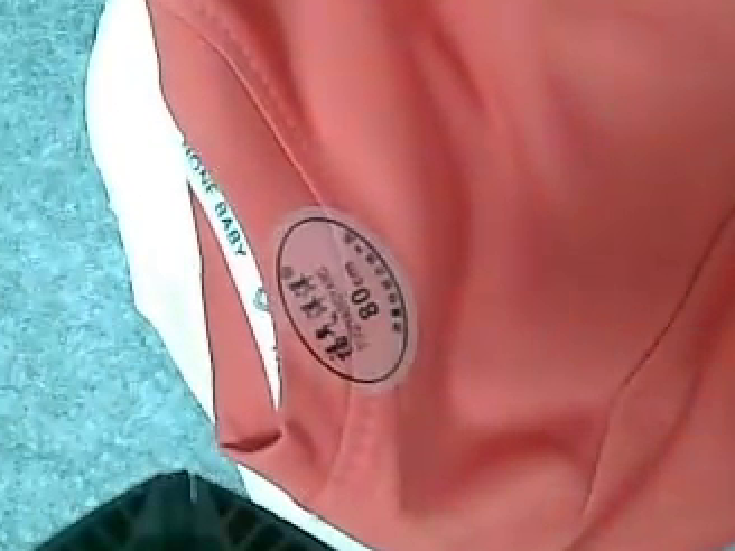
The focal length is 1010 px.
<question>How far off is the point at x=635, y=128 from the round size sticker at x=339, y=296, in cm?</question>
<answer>6.7</answer>
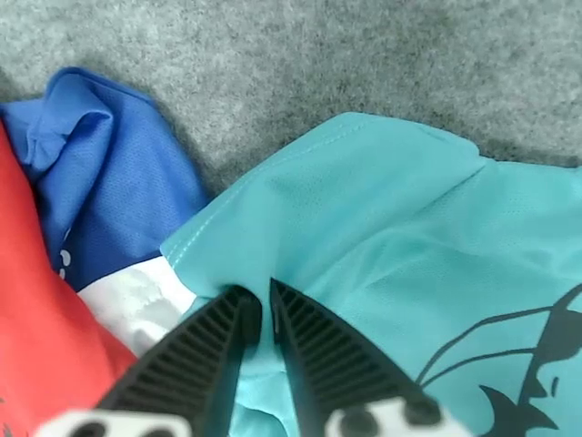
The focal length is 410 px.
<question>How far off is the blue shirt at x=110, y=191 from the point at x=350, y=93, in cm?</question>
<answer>11.0</answer>
